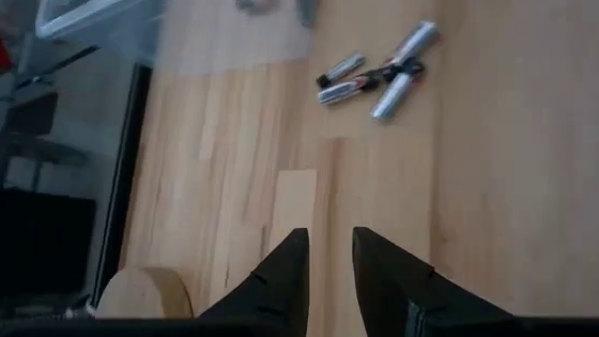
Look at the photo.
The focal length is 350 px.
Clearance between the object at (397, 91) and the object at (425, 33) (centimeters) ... 1
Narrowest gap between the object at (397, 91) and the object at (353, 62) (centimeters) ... 4
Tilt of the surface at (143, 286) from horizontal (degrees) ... 5
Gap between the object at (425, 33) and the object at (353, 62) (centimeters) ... 3
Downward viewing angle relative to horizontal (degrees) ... 52
